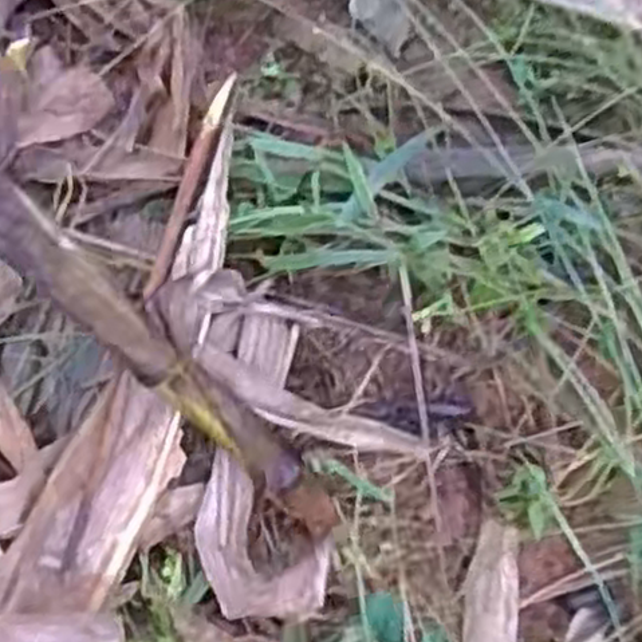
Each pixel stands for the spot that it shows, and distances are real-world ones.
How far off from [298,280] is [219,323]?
0.088m

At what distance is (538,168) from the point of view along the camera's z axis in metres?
0.694

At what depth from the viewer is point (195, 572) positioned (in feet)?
2.288

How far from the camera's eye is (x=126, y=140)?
29.68 inches

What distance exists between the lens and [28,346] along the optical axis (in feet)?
2.441

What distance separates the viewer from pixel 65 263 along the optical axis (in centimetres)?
59.1

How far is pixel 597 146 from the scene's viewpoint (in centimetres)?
68.6

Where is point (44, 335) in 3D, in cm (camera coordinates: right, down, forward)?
(-20.5, 1.1, 73.9)

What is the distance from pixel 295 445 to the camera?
70.8 cm

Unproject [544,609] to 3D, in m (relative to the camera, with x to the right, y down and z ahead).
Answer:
(0.152, 0.195, 0.743)

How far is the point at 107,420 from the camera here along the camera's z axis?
69.7cm

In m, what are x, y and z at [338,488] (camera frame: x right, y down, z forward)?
(0.010, 0.114, 0.722)

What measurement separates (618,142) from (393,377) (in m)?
0.225

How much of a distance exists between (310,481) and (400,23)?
337 mm

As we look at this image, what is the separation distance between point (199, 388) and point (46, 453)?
0.423 feet

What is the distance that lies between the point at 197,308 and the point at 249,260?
5.2 cm

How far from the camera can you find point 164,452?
2.286 feet

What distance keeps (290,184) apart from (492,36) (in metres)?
0.187
